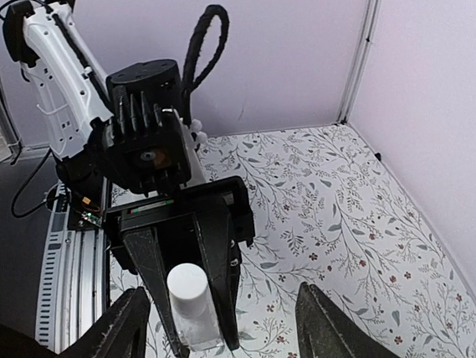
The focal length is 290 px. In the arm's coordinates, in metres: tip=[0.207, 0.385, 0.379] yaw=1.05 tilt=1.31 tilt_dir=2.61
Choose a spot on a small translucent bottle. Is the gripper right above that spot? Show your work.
Small translucent bottle: pixel (192, 303)
Going straight down, the gripper lands at: (218, 330)
Offset right in the image: about -0.011 m
Offset up in the image: about 0.003 m
Image right, in the arm's axes = (cos(yaw), sin(yaw)) = (cos(1.05), sin(1.05)) = (0.498, 0.867)
Image up, in the arm's axes = (-sin(yaw), cos(yaw)) = (-0.867, 0.498)
Move = offset right * image right + offset up * image up = -0.011 * (0.498, 0.867) + 0.003 * (-0.867, 0.498) = (-0.008, -0.008) m
Target = tip + move = (0.207, 0.385) + (-0.008, -0.008) = (0.199, 0.377) m
Distance to move = sqrt((-0.008)^2 + (-0.008)^2) = 0.011 m
Lined up (within 0.02 m)? 0.011 < 0.02, so yes
